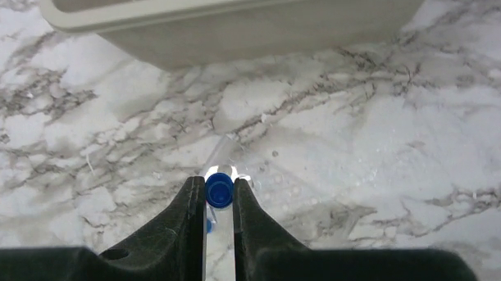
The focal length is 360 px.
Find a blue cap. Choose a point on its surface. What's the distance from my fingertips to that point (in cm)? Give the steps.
Where the fingertips would meet: pixel (220, 186), depth ≈ 14.9 cm
Blue cap: pixel (217, 184), depth ≈ 14.1 cm
Forward = object depth - fingertip depth = 14.1 - 14.9 = -0.8 cm
Right of the fingertips ≈ -0.1 cm
Down from the fingertips ≈ -0.2 cm
Distance = √(forward² + right² + down²) = √((-0.8)² + (-0.1)² + (-0.2)²) = 0.8 cm
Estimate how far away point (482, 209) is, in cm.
28.9
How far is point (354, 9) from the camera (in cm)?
25.0
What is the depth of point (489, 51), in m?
0.31
